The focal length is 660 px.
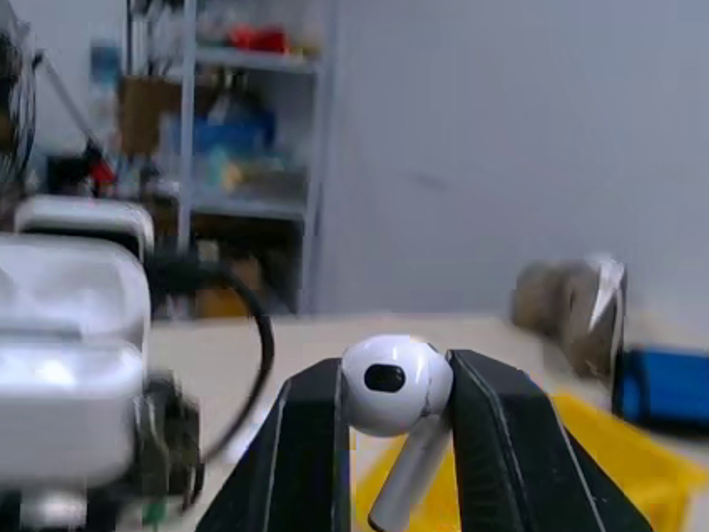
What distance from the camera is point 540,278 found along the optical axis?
81.8 cm

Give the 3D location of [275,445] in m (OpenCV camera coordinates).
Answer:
(-0.009, 0.020, 0.071)

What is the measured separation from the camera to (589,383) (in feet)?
2.302

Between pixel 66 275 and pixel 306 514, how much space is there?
10.4 cm

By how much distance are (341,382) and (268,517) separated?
3.0 cm

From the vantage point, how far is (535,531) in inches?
2.37

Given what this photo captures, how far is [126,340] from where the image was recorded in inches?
5.73

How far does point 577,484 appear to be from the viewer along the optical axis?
0.066 metres

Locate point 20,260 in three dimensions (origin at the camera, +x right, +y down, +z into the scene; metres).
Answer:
(-0.072, -0.001, 0.142)

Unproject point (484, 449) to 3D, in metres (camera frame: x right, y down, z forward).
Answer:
(0.015, 0.021, 0.074)

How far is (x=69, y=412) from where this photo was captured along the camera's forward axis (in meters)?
0.133

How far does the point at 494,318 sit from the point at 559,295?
0.341 feet

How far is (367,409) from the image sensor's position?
0.305 ft

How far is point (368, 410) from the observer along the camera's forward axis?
93mm

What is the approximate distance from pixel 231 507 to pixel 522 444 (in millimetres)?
31

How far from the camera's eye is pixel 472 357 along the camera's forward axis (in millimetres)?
94

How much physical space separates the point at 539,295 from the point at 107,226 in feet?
2.162
